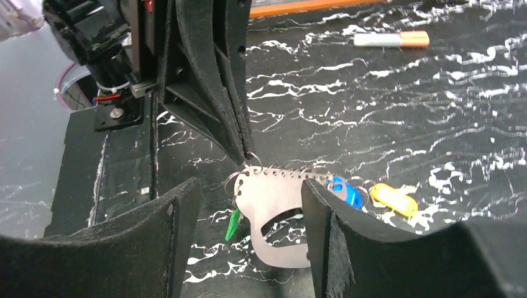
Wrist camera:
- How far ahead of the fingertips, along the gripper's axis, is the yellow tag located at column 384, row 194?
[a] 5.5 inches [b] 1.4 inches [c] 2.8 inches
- [c]
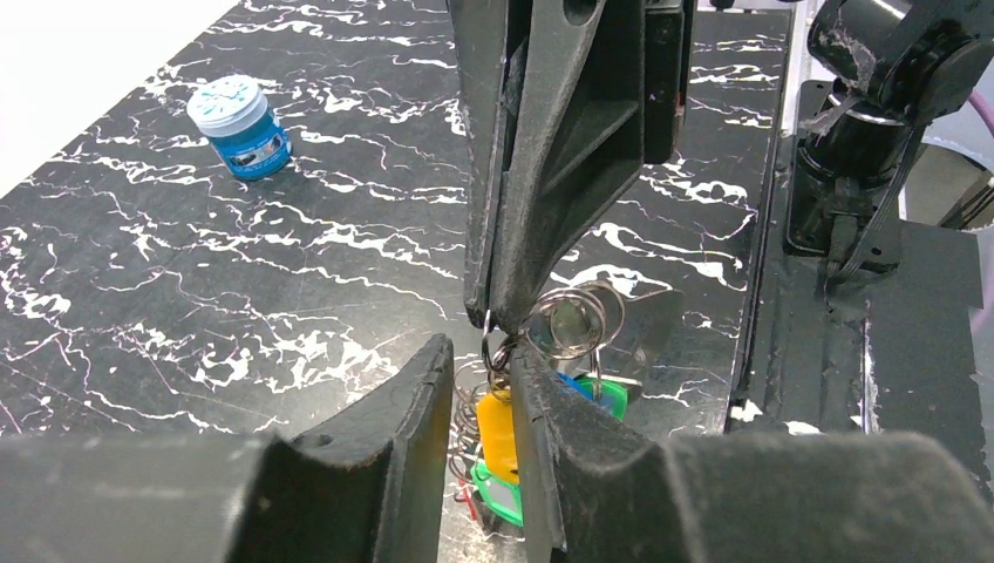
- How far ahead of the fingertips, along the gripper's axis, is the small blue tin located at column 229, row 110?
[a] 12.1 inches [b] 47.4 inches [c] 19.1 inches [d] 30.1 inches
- [a]
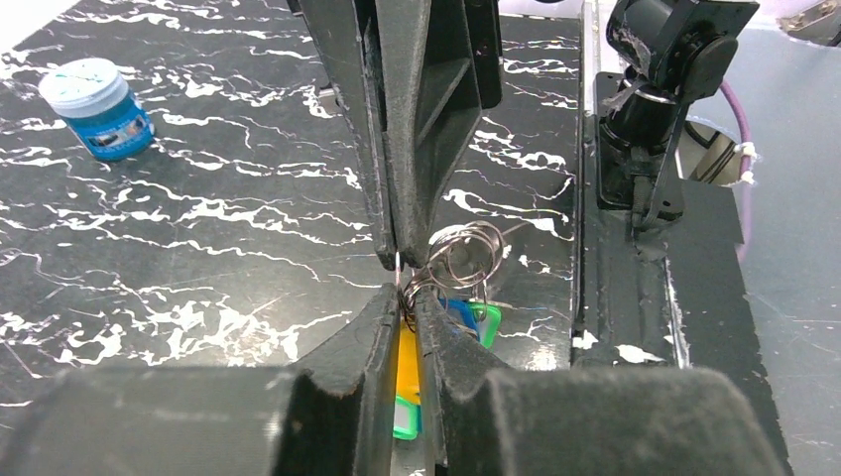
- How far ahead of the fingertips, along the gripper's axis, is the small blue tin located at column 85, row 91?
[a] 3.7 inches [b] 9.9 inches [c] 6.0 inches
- [b]
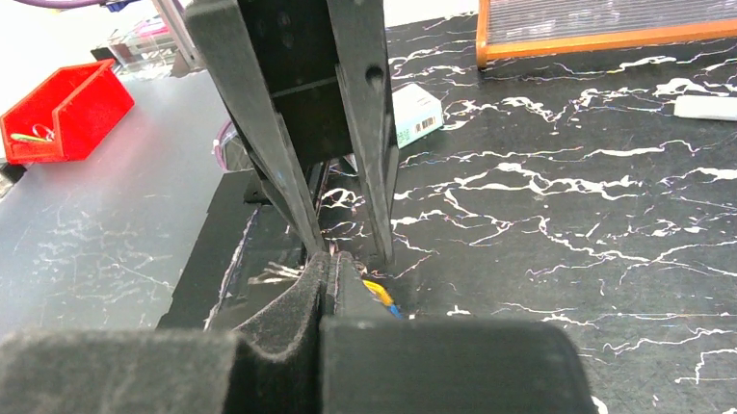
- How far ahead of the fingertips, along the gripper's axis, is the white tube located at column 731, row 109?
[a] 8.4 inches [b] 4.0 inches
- [a]
